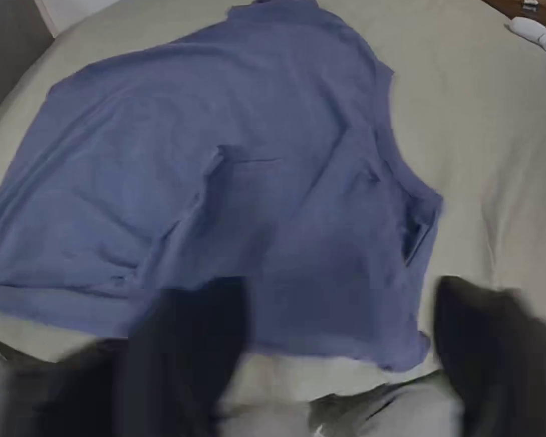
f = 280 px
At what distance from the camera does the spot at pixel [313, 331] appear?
19.1 centimeters.

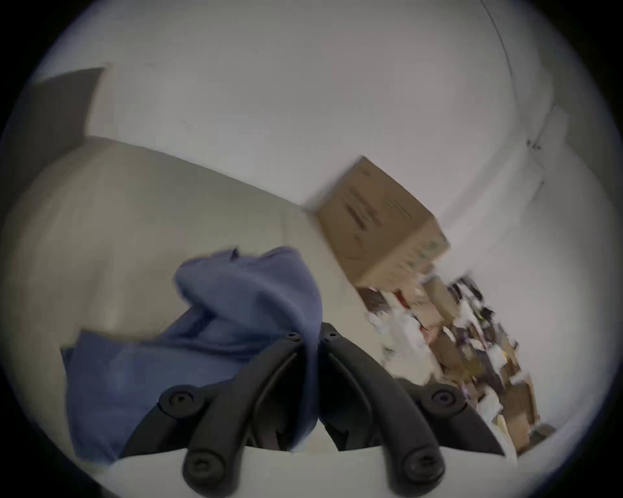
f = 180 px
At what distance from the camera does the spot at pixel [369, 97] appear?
72.4 centimeters.

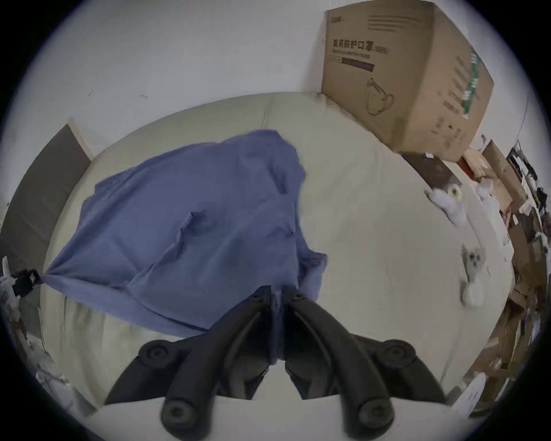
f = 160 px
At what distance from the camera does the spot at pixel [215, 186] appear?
25.6 centimeters.

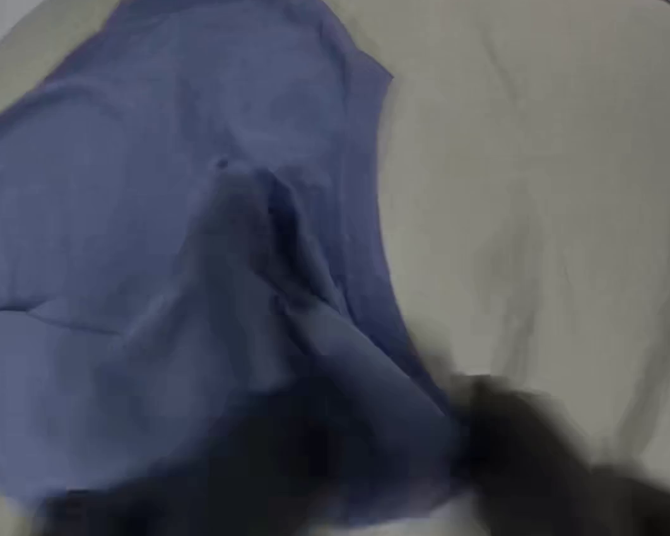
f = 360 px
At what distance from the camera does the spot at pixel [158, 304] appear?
13.1 centimeters.

